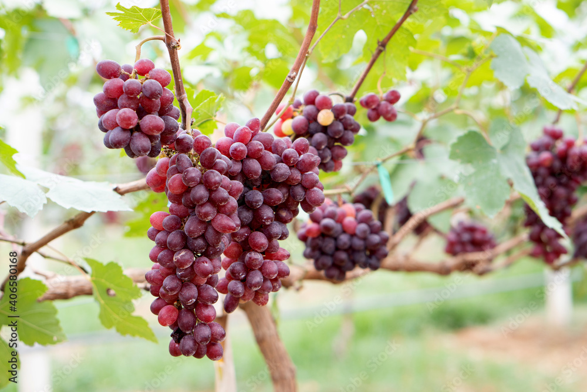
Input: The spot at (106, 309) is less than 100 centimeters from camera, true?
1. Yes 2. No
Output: 1
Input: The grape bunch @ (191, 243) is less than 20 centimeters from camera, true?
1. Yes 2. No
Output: 2
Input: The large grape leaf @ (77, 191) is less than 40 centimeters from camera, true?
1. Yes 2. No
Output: 2
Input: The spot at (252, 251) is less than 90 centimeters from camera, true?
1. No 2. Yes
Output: 2
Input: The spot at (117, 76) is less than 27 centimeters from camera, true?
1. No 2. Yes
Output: 1
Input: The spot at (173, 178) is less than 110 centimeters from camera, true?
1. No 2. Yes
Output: 2
